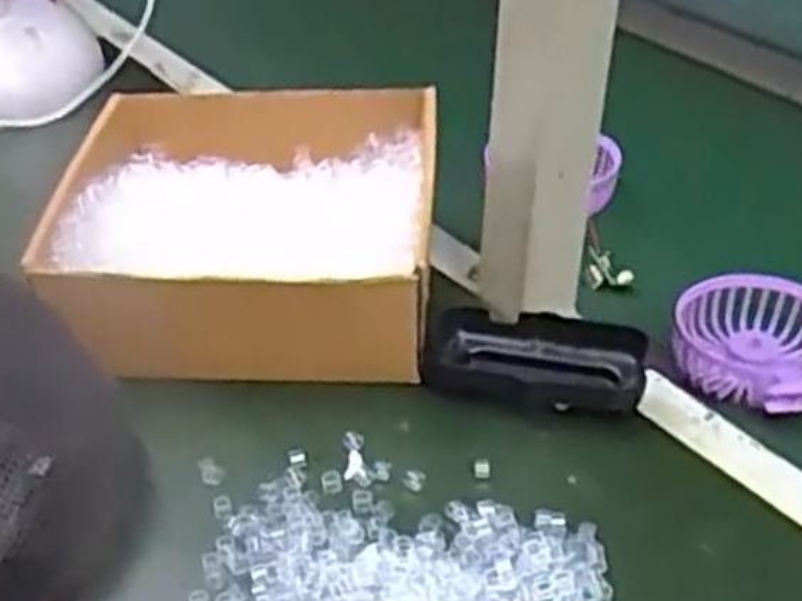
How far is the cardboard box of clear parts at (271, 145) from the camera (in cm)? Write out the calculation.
Edge pixels: (26, 248), (430, 246)
True size ~ 23.0 cm
Size in the image = sqrt((430 - 26)**2 + (248 - 246)**2) = 404 px
Focal length ~ 1120 px
Distance from the camera = focal length * true size / size in the image = 1120 * 23.0 / 404 = 63.8 cm
